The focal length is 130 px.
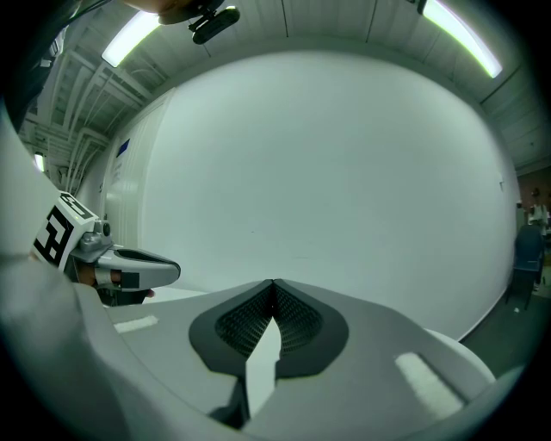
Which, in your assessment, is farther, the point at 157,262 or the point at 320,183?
the point at 320,183

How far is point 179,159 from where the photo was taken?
1.720 ft

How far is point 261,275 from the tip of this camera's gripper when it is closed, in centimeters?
35.2

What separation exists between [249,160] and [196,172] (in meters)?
0.247

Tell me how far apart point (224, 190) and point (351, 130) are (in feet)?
1.792

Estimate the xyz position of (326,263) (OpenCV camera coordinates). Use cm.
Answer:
(16.6, 14.5, 39.7)

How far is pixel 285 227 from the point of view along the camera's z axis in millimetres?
425

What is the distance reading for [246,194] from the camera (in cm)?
45.2

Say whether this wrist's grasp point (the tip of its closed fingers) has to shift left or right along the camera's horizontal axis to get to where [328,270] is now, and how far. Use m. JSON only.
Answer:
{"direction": "right", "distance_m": 0.179}

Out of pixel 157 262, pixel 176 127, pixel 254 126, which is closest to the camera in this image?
pixel 157 262

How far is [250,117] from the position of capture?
0.475 metres

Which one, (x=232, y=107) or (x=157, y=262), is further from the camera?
(x=232, y=107)

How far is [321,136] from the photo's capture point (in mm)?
423

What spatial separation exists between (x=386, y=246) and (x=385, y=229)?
60mm

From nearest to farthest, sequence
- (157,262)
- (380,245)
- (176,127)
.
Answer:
1. (157,262)
2. (380,245)
3. (176,127)

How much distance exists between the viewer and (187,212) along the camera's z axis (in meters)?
0.493

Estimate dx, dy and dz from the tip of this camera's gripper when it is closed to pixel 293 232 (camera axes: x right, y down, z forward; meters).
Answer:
(0.064, -0.009, 0.314)

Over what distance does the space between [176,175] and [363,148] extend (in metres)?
0.818

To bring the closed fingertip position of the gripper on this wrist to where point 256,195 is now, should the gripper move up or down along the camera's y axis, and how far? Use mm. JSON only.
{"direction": "up", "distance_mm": 138}

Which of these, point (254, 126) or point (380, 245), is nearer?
point (380, 245)

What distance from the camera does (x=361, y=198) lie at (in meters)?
0.390

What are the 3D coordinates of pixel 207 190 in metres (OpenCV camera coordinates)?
(-0.276, -0.116, 0.482)

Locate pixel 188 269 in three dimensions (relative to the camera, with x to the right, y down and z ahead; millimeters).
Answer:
(-377, 214, 480)

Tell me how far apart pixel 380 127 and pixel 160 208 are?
107.0 centimetres

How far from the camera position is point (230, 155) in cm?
47.5

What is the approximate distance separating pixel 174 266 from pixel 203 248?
0.364 m

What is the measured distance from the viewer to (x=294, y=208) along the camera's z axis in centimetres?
42.4
